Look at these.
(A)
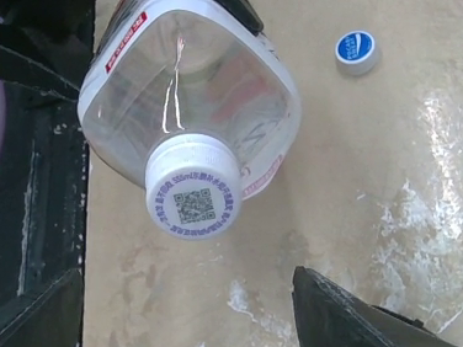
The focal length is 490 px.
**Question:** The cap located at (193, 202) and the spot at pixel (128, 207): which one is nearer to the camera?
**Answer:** The cap located at (193, 202).

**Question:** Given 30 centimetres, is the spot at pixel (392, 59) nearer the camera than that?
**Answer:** Nope.

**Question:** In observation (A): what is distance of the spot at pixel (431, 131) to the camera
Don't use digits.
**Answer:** Thirty-five centimetres.

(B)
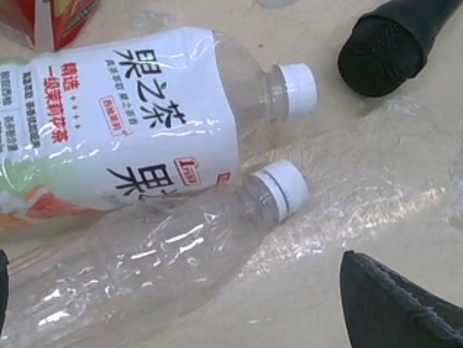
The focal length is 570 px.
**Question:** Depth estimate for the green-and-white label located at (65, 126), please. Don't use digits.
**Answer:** Twenty-seven centimetres.

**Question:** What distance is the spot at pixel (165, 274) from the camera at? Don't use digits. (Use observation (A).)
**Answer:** Thirty-eight centimetres.

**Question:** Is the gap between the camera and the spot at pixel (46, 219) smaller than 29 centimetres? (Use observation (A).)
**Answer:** Nope.

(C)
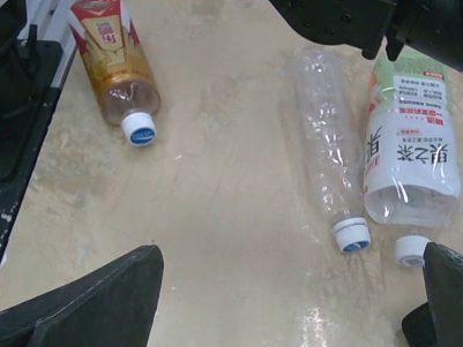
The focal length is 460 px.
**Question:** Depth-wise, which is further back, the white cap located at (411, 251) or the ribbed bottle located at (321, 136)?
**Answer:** The ribbed bottle.

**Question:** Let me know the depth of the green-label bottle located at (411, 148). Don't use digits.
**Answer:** Thirty-nine centimetres.

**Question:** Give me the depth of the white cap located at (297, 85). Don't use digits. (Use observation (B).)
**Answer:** Thirty-one centimetres.

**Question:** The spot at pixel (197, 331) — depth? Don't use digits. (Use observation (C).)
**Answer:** Thirty-eight centimetres.

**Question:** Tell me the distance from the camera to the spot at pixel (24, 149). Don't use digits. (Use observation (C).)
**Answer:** Forty-nine centimetres.

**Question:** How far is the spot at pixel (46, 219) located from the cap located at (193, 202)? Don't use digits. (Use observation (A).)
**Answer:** Thirty-four centimetres.

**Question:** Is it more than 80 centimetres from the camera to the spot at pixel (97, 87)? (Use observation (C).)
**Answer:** Nope.

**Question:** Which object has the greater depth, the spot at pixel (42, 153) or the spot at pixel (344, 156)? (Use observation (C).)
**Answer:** The spot at pixel (42, 153).

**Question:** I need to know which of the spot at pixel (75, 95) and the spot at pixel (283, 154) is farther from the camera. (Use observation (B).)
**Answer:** The spot at pixel (283, 154).

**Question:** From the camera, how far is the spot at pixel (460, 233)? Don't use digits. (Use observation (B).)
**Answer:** Thirty-five centimetres.

